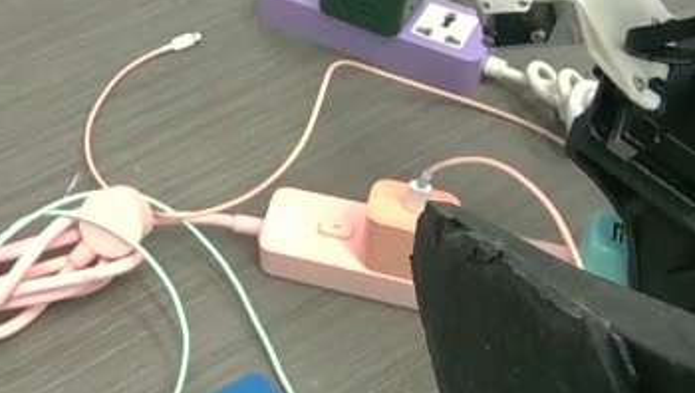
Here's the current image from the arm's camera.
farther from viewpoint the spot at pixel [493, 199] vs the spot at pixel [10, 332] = spot at pixel [493, 199]
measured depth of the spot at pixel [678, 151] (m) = 0.33
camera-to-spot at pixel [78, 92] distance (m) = 0.55
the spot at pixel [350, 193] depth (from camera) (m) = 0.52
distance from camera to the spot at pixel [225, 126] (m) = 0.54
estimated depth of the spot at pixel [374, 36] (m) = 0.57
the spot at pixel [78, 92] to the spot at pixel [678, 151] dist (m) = 0.37
